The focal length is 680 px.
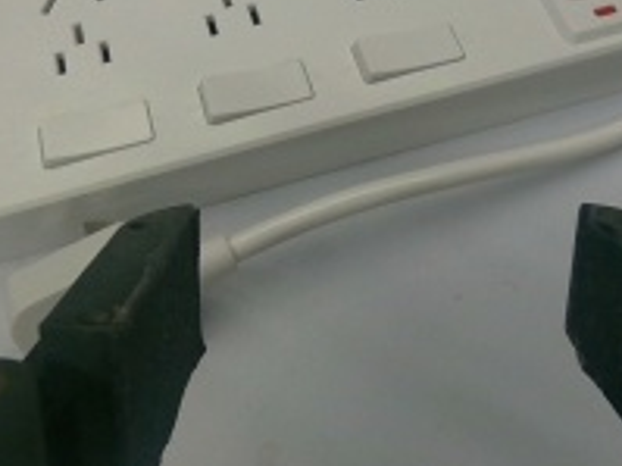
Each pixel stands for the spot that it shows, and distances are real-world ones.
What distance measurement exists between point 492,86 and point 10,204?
13.4cm

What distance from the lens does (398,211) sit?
0.636 ft

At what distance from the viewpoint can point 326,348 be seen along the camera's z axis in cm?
17.8

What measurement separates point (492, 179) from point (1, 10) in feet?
0.51

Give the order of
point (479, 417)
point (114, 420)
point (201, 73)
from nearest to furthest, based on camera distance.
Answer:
point (114, 420)
point (479, 417)
point (201, 73)

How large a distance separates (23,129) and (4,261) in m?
0.04

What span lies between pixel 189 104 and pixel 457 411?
107mm

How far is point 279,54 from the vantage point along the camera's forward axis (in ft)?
0.63

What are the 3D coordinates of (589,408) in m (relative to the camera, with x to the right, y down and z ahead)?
(0.070, 0.044, 0.169)

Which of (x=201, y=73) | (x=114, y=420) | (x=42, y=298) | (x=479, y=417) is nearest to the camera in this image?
(x=114, y=420)

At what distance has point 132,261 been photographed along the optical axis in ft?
0.28

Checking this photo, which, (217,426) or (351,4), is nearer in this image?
(217,426)

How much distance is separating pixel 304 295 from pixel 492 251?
53 millimetres

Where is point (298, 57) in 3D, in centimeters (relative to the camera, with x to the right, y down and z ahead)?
(-0.3, -5.0, 19.2)

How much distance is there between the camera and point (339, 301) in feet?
0.60

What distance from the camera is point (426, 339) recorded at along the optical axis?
178 mm

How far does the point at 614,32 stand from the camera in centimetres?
19.2

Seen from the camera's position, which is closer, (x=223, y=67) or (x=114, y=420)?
(x=114, y=420)

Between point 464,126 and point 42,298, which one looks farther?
point 464,126

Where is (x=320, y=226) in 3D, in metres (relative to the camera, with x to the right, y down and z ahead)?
(0.003, -0.002, 0.192)

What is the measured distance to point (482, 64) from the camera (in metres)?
0.19

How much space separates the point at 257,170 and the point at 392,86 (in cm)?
4.4

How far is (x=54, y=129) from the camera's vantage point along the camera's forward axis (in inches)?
7.21
